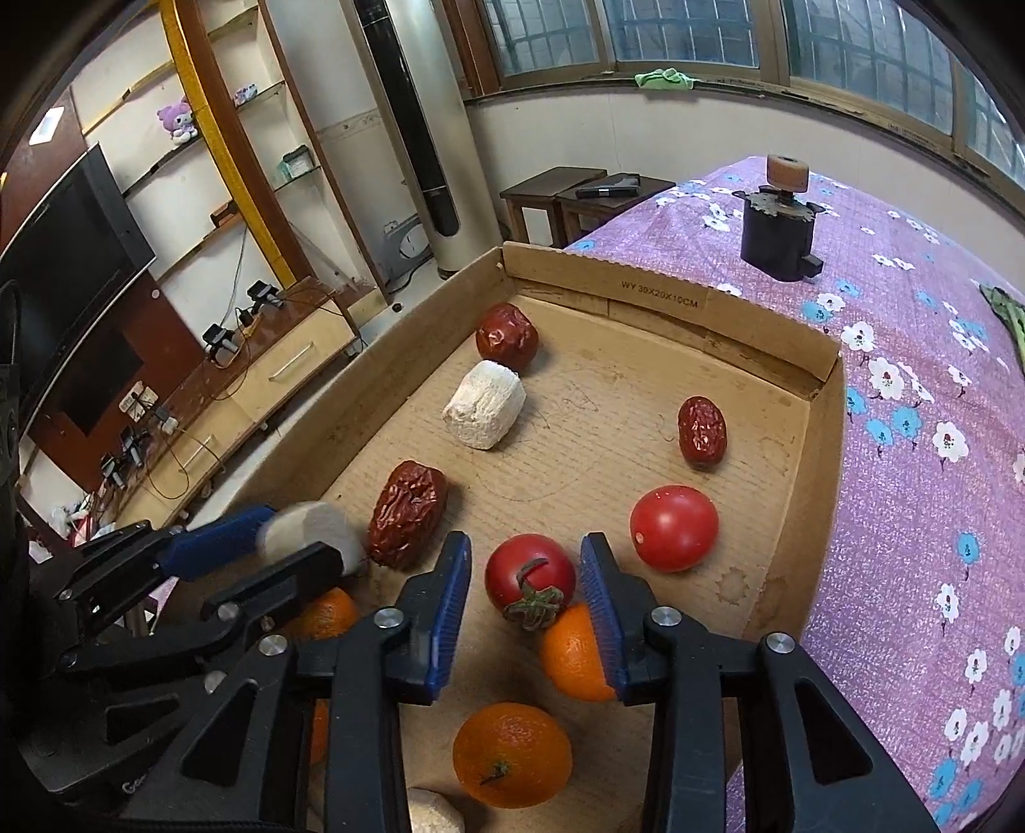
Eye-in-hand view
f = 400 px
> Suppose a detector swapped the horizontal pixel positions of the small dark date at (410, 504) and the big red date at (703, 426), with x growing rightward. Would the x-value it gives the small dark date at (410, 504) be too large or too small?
too large
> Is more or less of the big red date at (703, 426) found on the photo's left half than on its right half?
less
